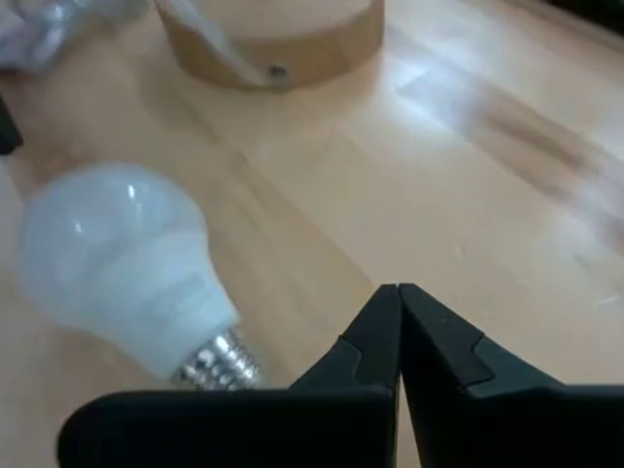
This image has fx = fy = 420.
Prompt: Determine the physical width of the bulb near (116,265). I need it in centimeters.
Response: I'd estimate 5.1 cm.

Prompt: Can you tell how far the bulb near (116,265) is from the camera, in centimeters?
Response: Around 12.4 cm.

